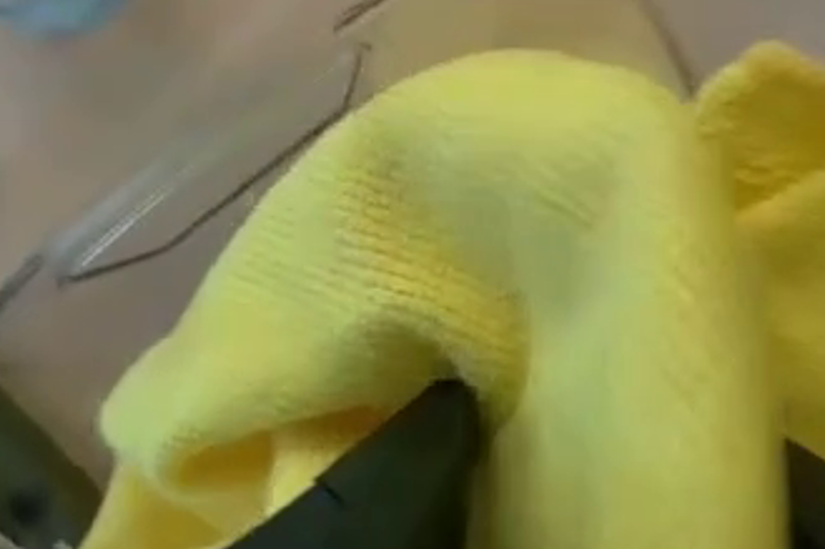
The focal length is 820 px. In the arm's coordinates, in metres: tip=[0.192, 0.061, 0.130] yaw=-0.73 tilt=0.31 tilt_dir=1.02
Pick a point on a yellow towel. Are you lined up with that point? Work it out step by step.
Yellow towel: at (625, 449)
Where the gripper would land: (575, 424)
Offset right in the image ≈ 0.004 m
Offset up in the image ≈ 0.004 m
Image right, in the arm's axes = (cos(yaw), sin(yaw)) = (cos(-0.73), sin(-0.73)) = (0.745, -0.667)
Image up, in the arm's axes = (-sin(yaw), cos(yaw)) = (0.667, 0.745)
Move = offset right × image right + offset up × image up = 0.004 × (0.745, -0.667) + 0.004 × (0.667, 0.745) = (0.006, 0.000) m
Target = tip + move = (0.192, 0.061) + (0.006, 0.000) = (0.198, 0.061) m
Distance to move = √(0.006² + 0.000²) = 0.006 m
Lined up (within 0.02 m)? 0.006 < 0.02, so yes
